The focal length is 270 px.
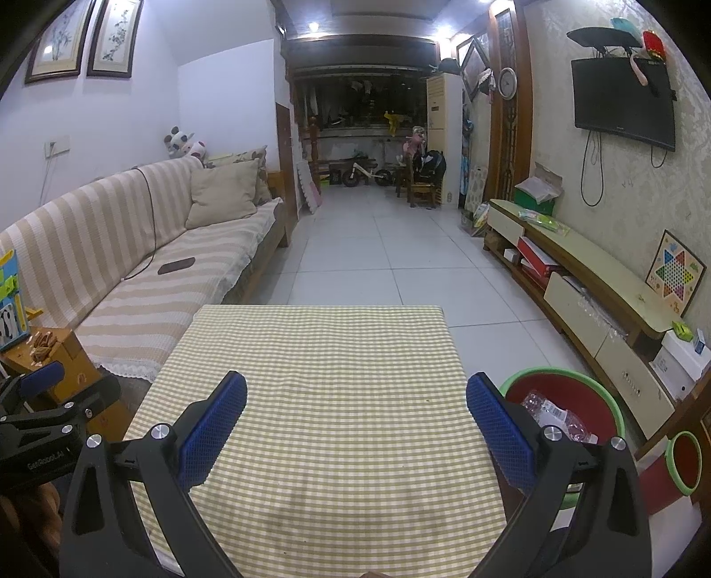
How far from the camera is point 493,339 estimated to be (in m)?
1.113

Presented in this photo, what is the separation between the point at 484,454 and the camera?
285mm

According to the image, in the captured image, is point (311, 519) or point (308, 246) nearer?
point (311, 519)

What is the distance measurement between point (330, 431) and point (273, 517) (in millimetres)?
140

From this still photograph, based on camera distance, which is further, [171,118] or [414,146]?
[414,146]

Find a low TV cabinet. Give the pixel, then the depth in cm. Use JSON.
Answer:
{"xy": [591, 284], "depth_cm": 85.8}

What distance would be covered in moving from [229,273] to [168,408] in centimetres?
64.6

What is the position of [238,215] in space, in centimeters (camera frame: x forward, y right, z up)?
(143.6, -68.0, 48.7)

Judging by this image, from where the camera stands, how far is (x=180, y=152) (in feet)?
4.945

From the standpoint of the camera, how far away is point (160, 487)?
0.137 feet

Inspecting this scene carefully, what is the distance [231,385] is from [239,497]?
26.2 centimetres

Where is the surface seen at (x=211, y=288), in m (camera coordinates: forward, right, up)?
(0.792, -0.464, 0.036)

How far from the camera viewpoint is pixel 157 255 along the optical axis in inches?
41.80

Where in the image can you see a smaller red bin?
(685, 463)

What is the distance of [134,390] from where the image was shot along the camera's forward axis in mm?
426

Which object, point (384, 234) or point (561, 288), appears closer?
point (561, 288)

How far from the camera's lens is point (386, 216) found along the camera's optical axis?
8.738ft

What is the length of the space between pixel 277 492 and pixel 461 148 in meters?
3.308

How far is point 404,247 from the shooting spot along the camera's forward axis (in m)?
1.983
